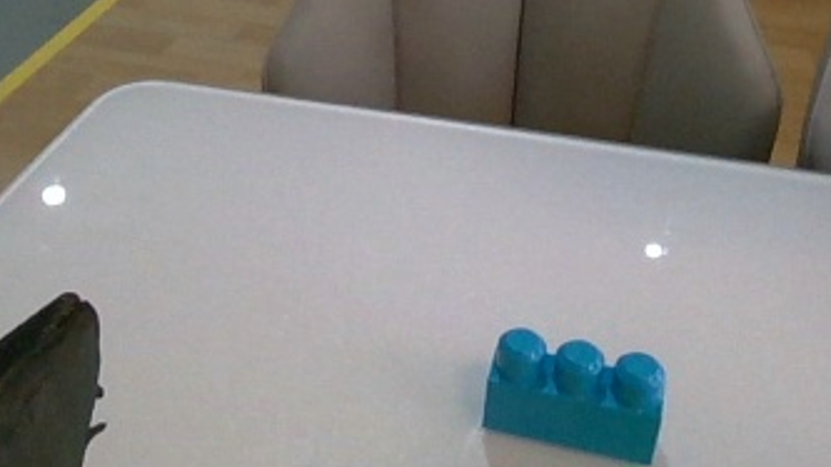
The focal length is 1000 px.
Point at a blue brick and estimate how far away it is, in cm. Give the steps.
Location: (557, 395)
Endpoints: (491, 376), (659, 412)
Span in pixels = √((659 - 491)² + (412 - 376)²) = 172 px
Real span ≈ 9.0 cm
Depth = focal length × real span / span in pixels = 1000 × 9.0 / 172 = 52.3 cm
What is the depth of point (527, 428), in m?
0.553
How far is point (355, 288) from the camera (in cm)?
67.8
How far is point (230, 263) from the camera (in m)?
0.698
